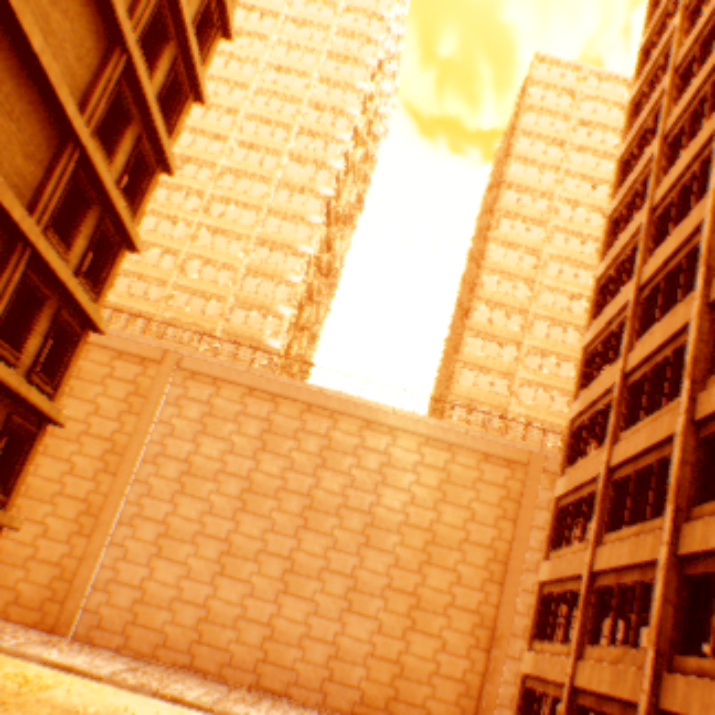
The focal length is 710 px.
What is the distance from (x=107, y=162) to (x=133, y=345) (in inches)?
1145

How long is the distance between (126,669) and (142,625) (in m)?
5.90

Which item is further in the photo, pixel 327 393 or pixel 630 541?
pixel 327 393

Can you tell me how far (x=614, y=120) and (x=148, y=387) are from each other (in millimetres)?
49781

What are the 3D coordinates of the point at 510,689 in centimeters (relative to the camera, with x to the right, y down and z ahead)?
(913, 1974, 4082)

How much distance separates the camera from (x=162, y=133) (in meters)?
22.2

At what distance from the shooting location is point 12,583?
138 feet

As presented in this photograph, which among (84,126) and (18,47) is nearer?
(18,47)

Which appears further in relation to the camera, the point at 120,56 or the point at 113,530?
the point at 113,530

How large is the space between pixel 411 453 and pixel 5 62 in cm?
3488

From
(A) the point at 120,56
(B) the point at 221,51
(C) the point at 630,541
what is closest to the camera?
(C) the point at 630,541

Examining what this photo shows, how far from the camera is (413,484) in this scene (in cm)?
4496

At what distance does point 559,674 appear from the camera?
19271 millimetres

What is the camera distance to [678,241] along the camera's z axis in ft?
64.8

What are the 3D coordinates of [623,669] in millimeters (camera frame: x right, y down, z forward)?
(5941, 6984, 15293)

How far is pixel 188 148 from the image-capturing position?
64.3m

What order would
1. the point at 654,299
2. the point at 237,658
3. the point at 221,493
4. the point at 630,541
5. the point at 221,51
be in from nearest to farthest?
the point at 630,541 < the point at 654,299 < the point at 237,658 < the point at 221,493 < the point at 221,51

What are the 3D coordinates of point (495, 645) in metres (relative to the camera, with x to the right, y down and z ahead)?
(8.30, 17.31, 41.38)

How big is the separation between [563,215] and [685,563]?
53.6m

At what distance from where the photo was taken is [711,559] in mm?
13166

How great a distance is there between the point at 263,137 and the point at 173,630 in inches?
1693

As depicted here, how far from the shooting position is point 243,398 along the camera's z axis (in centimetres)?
4657

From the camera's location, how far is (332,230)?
69526 mm
